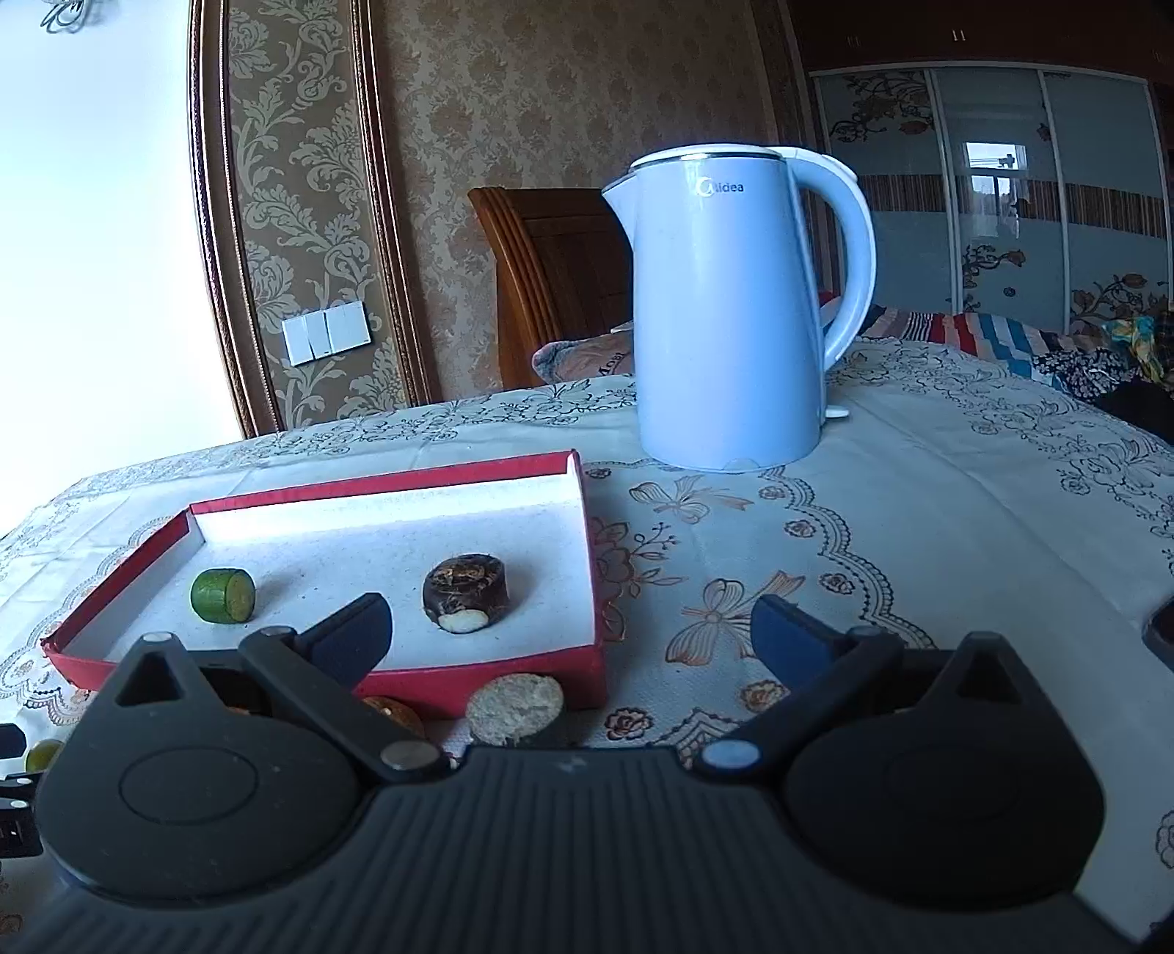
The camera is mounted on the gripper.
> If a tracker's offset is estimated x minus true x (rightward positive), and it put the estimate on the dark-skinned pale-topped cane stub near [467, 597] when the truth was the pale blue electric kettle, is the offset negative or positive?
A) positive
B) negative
B
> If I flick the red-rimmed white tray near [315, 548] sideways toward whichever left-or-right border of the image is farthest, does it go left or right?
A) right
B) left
A
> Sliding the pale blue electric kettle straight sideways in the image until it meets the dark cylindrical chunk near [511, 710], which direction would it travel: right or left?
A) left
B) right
A
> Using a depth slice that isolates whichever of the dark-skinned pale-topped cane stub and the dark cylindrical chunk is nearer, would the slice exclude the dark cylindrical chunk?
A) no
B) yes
A
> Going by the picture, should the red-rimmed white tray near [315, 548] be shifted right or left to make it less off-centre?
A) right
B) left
A
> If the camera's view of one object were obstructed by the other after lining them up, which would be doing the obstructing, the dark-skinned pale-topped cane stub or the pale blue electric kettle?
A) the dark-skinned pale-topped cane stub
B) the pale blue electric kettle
A
